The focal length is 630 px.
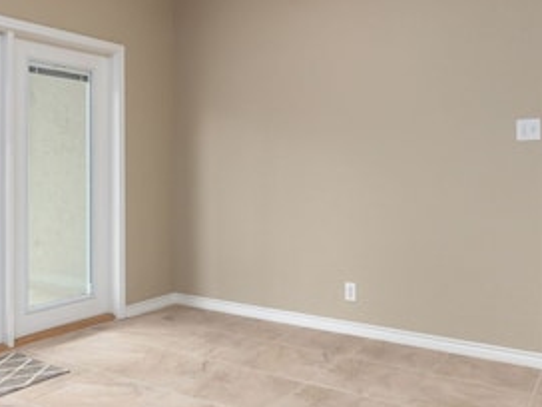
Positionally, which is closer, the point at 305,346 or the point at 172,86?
the point at 305,346

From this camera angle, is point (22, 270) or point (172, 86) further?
point (172, 86)

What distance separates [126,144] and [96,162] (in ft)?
0.86

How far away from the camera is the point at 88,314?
14.6ft

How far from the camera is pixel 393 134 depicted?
407 centimetres

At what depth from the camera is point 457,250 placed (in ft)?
12.8

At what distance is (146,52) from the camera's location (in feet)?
15.4

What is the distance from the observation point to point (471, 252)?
3864 mm

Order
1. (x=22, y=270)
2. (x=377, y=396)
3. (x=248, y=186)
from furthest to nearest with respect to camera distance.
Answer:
(x=248, y=186), (x=22, y=270), (x=377, y=396)

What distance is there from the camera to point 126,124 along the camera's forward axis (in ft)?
14.9

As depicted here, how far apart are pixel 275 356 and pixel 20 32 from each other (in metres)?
2.50

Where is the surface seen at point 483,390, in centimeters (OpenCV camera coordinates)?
(107, 94, 336)

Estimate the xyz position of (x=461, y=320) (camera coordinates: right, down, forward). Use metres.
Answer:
(1.13, 0.69, 3.92)

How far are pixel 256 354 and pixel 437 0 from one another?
2.42 m

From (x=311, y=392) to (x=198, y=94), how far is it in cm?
253

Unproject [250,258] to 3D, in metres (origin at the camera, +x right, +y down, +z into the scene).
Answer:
(-0.17, 0.40, 4.69)

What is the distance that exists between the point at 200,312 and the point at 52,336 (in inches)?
46.0

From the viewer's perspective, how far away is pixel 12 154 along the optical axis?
371 centimetres

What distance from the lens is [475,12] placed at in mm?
3764

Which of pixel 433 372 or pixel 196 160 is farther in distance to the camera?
pixel 196 160

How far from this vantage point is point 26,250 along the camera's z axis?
154 inches

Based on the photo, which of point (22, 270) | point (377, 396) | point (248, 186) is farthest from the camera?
point (248, 186)

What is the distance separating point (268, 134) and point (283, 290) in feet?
3.69
